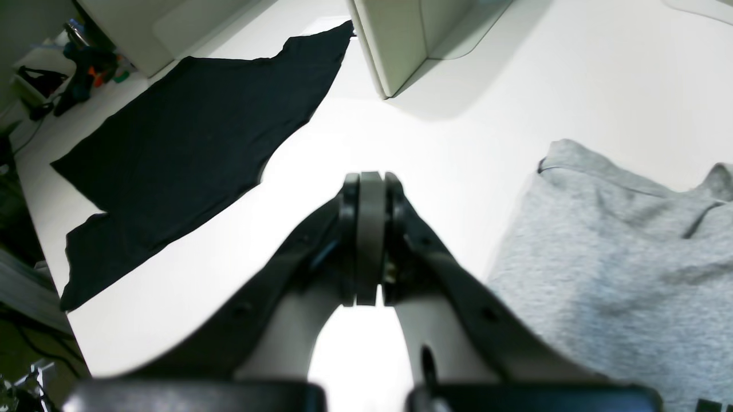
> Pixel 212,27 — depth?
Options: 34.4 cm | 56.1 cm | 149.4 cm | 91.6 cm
91.6 cm
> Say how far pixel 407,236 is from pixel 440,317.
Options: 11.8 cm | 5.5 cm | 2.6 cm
2.6 cm
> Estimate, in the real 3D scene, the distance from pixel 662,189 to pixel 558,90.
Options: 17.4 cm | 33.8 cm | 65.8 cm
17.4 cm
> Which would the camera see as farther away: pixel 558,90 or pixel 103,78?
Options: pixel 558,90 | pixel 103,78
pixel 103,78
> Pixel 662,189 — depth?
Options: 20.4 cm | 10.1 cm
20.4 cm
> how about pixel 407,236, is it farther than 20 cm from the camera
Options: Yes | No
No
